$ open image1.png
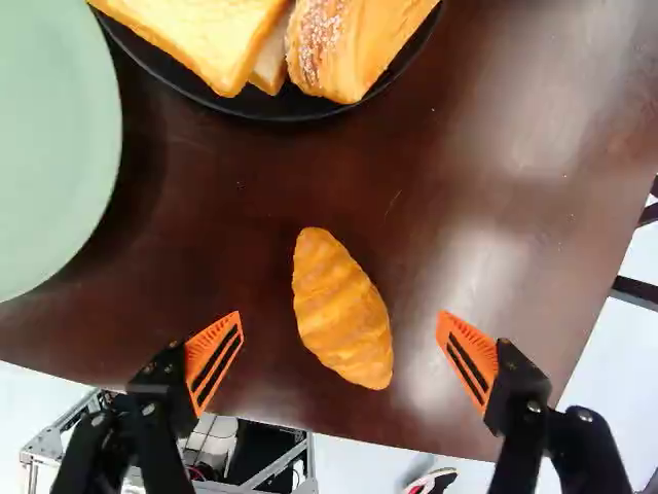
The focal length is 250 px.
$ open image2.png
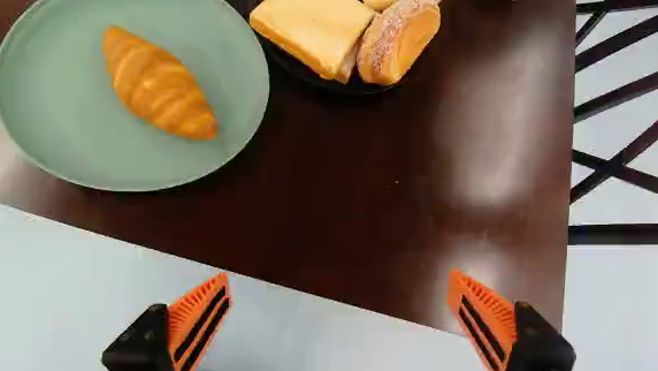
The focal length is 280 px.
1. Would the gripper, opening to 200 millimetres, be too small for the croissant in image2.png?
no
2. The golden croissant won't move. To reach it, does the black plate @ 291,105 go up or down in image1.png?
down
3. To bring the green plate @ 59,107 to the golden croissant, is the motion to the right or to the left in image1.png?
right
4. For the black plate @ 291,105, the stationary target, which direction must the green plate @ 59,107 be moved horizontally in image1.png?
right
